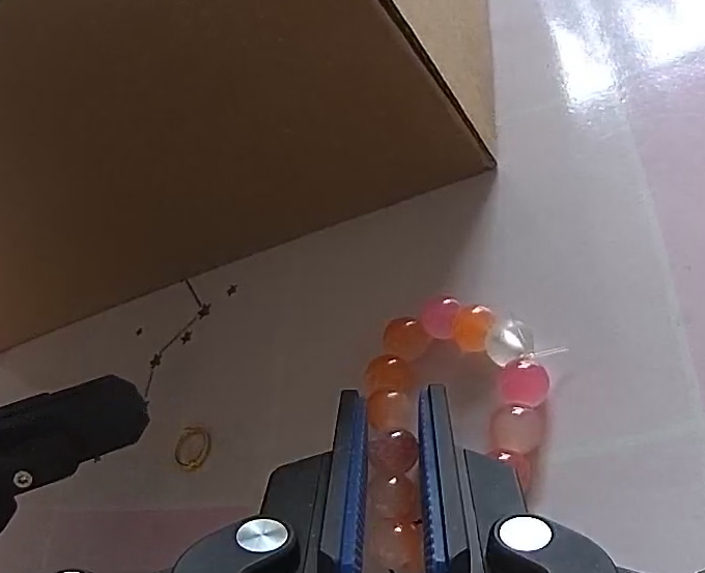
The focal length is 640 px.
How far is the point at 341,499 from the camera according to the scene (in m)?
0.086

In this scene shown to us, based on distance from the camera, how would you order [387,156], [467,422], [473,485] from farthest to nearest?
[387,156], [467,422], [473,485]

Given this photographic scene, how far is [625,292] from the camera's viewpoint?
4.96 inches

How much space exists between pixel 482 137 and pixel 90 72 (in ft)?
0.353

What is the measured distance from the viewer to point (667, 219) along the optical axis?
0.420ft

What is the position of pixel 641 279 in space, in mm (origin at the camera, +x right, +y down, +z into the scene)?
(61, -1, 125)

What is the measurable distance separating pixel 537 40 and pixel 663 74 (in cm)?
4.8

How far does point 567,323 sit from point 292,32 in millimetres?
91

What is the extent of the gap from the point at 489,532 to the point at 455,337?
62mm

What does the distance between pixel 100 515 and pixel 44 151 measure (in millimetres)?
121

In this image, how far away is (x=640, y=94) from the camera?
149 millimetres

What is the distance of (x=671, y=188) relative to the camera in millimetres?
131

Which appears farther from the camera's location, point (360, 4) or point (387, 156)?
point (387, 156)

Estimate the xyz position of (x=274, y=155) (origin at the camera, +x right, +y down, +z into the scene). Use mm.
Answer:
(-22, -36, 174)

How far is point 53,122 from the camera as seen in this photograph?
0.563ft

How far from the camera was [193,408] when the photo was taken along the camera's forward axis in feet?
0.629

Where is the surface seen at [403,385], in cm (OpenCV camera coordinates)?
(1.1, 2.2, 13.6)

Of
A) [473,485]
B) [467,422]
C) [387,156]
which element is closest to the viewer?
[473,485]

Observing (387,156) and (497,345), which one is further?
(387,156)

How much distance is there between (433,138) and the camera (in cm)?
16.2

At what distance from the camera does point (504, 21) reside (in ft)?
0.647

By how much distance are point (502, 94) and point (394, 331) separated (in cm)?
8.4

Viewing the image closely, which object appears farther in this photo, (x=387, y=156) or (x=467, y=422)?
(x=387, y=156)
